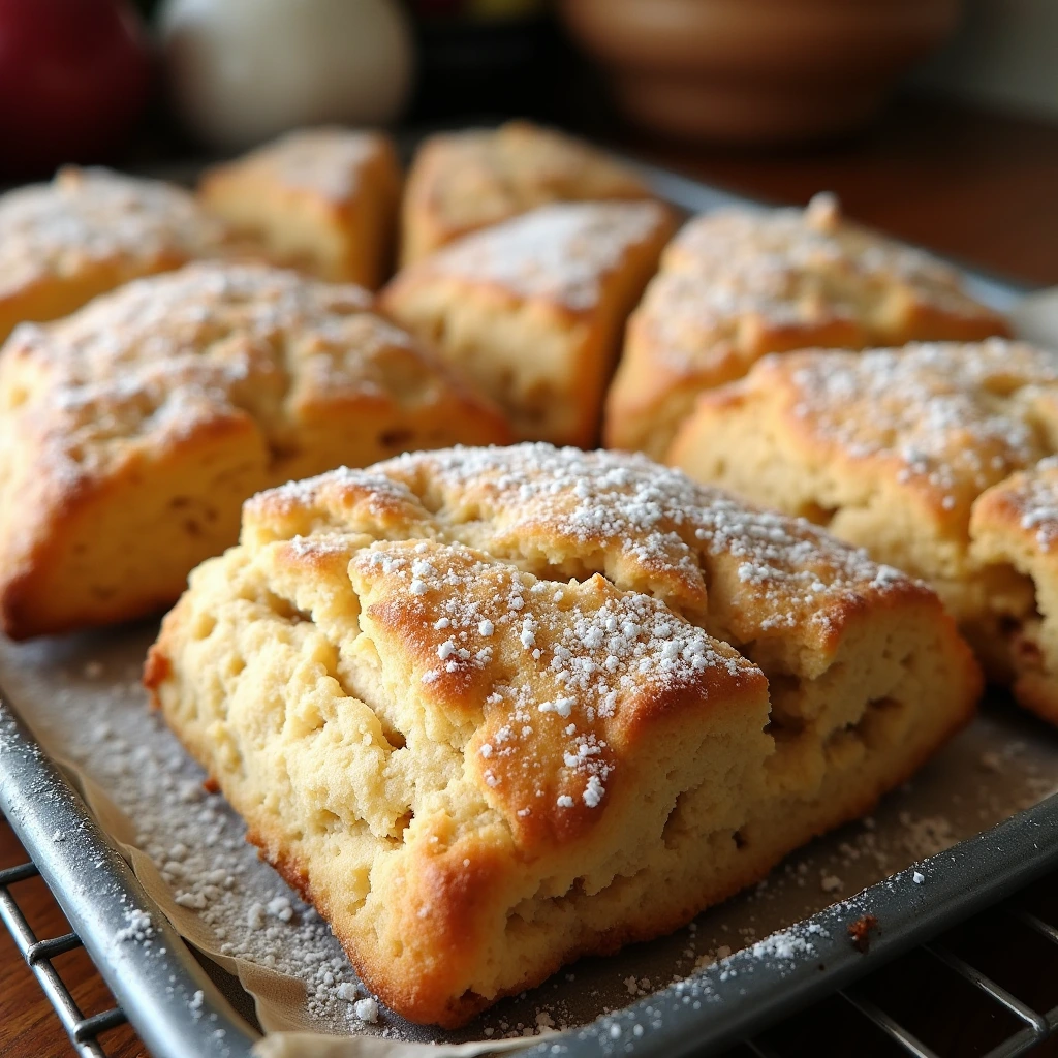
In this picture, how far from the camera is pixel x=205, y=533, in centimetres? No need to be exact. Around 29 centimetres.
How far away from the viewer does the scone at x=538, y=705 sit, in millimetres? Around 216 millimetres.
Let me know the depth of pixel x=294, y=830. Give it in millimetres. Around 226 millimetres.
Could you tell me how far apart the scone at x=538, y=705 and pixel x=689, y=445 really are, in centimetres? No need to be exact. Around 10 centimetres.
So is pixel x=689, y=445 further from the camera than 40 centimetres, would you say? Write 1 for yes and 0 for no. 0
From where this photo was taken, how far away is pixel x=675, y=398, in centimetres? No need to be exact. Around 31 centimetres.
